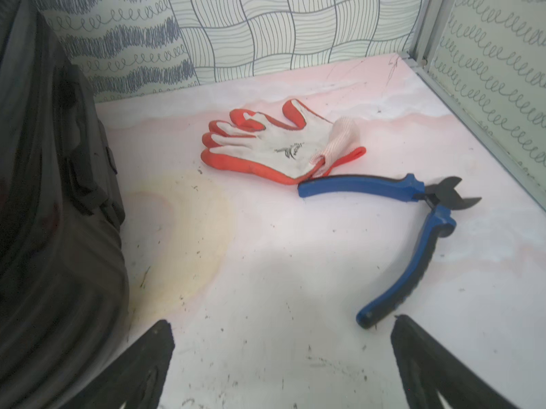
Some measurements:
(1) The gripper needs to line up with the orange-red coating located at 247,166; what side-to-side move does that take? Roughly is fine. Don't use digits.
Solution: thirty-six millimetres left
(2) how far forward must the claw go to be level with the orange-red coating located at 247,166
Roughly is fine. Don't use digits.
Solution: one hundred seventy millimetres
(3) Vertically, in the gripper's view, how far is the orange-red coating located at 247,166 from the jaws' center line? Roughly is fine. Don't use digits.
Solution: ten millimetres up
